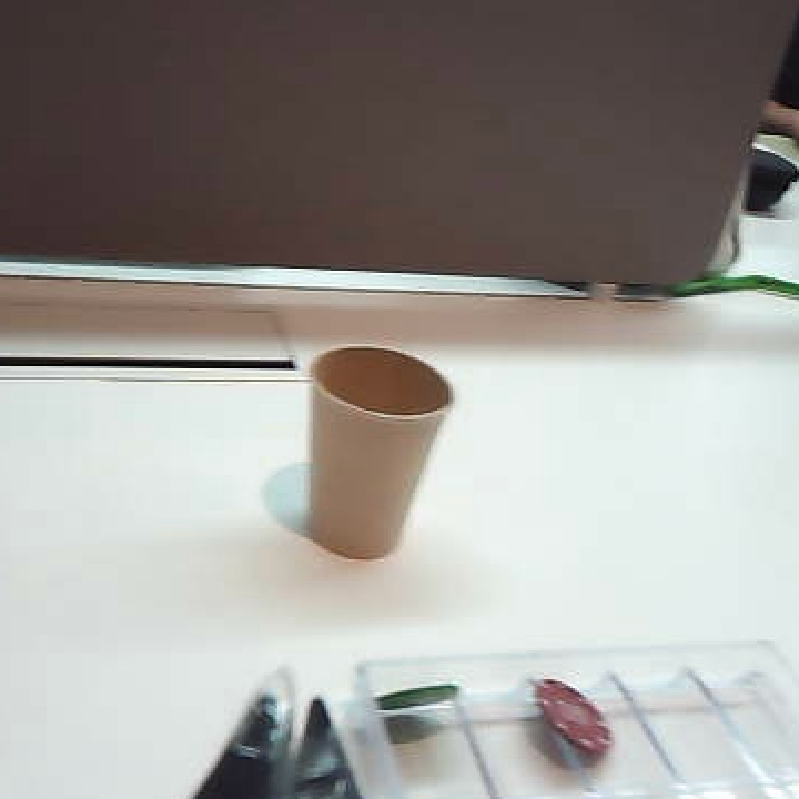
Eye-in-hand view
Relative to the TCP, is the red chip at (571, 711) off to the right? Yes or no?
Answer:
Yes
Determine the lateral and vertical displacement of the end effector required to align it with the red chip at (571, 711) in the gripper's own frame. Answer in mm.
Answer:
Move 87 millimeters to the right and 272 millimeters down.
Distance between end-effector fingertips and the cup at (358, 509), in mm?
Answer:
403 millimeters from the fingertips.
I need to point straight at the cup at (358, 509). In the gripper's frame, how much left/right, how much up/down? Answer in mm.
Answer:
To line the gripper up with the cup at (358, 509) in its own frame, it should move 7 millimeters to the left and 236 millimeters down.
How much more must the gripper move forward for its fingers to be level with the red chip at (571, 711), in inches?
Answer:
About 9 inches.
